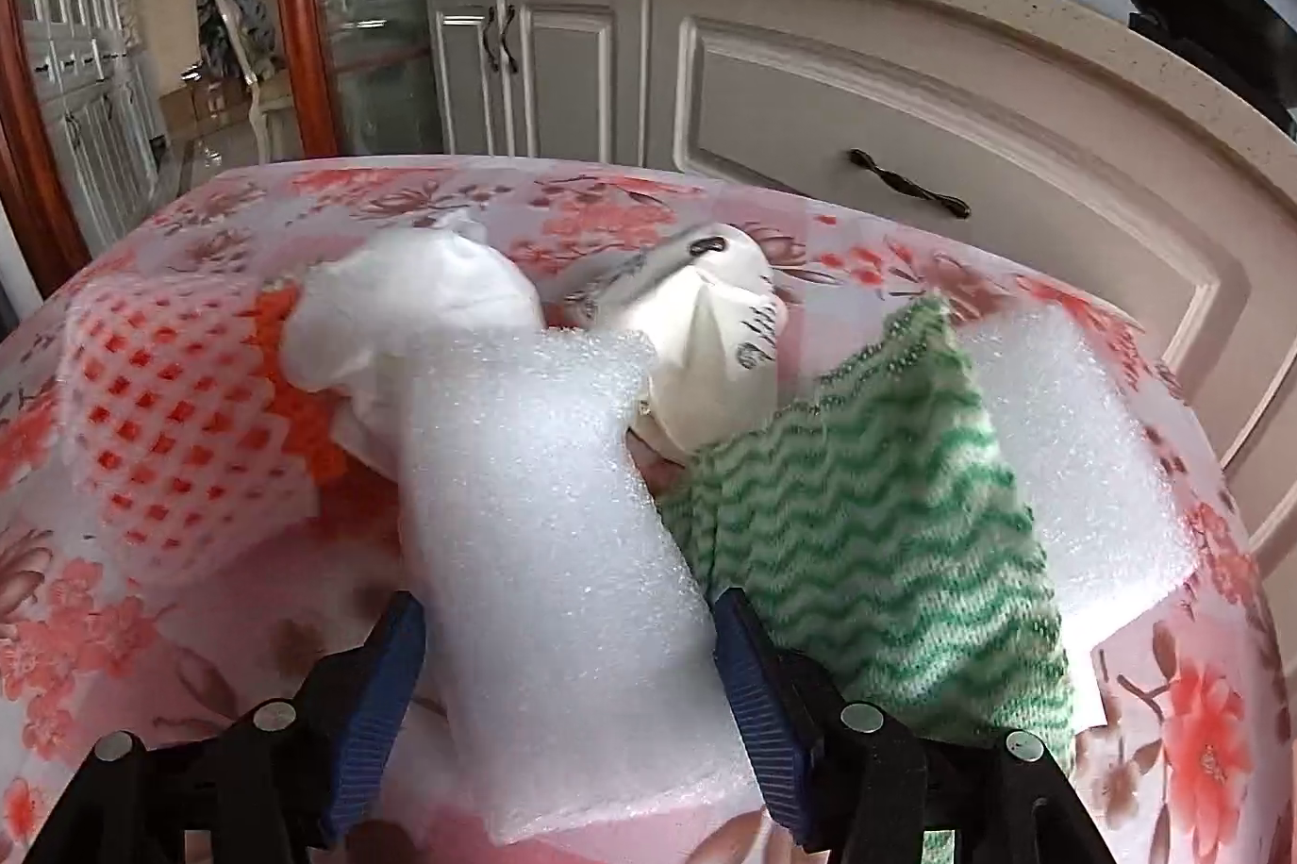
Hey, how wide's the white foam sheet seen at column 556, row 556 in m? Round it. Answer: I'd say 0.05m.
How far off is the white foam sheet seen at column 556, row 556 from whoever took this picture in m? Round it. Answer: That's 0.11m.
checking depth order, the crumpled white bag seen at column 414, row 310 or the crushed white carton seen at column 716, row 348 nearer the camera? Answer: Looks like the crumpled white bag.
